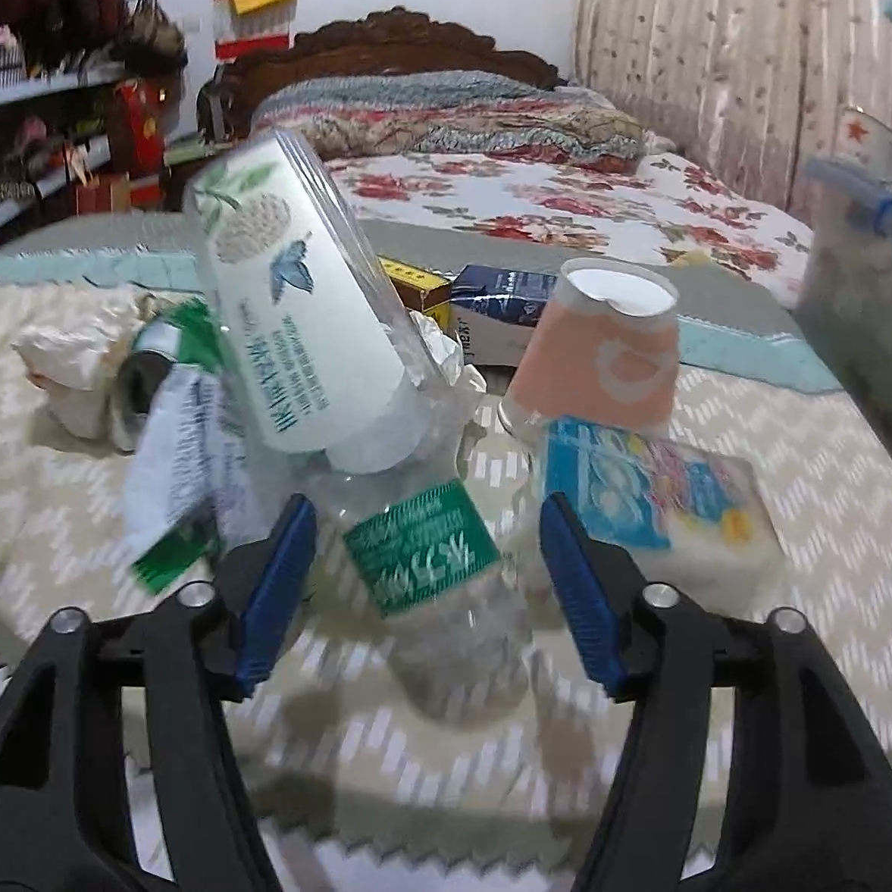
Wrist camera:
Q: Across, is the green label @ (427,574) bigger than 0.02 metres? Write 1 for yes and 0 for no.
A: 1
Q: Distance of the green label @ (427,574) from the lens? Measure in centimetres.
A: 11.4 centimetres
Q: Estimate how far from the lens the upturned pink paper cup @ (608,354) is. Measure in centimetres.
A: 17.8 centimetres
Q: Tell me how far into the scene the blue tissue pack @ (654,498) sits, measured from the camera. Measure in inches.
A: 5.7 inches
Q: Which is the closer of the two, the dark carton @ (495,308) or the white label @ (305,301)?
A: the white label
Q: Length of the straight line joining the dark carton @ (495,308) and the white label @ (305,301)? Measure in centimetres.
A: 12.5 centimetres
